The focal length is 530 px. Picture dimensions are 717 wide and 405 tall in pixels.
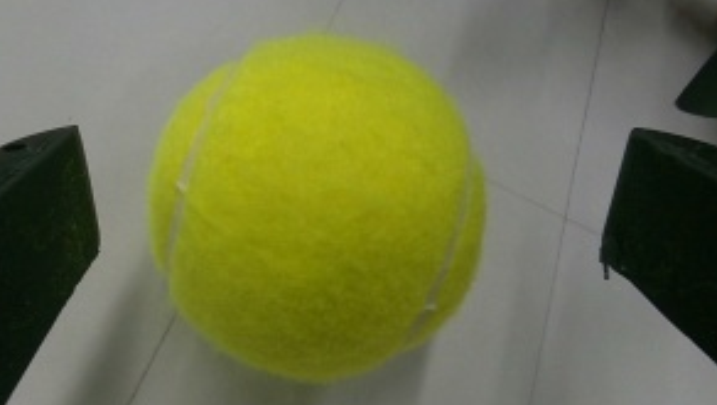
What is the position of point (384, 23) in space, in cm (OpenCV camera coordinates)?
(0.9, -6.1, 18.1)

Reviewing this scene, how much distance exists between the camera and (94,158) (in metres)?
0.131

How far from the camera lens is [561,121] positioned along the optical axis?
187 millimetres

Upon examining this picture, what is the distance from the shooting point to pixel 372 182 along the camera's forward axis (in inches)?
3.15

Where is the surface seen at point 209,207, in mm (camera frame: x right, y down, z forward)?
(-23, 1, 79)

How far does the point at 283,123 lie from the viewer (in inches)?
3.14

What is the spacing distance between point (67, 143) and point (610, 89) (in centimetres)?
18.6

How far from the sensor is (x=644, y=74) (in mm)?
210

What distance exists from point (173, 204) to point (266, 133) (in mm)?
20

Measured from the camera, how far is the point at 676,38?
226 mm

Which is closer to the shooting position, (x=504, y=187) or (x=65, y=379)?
(x=65, y=379)

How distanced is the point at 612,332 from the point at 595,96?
8.5 centimetres

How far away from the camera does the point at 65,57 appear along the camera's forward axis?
0.139 metres

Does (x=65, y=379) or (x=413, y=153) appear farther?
(x=65, y=379)

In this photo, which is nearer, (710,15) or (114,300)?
(114,300)

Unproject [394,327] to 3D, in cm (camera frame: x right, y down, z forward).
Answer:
(0.6, 2.0, 8.7)

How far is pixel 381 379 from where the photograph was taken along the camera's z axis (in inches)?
5.23

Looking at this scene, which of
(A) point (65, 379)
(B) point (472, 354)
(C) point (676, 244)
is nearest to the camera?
(C) point (676, 244)

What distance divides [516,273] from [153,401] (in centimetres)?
10.3

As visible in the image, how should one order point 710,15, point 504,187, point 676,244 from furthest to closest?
1. point 710,15
2. point 504,187
3. point 676,244

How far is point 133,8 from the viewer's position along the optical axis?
152 mm

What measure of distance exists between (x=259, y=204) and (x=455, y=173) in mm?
34

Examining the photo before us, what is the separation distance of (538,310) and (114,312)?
0.370 feet
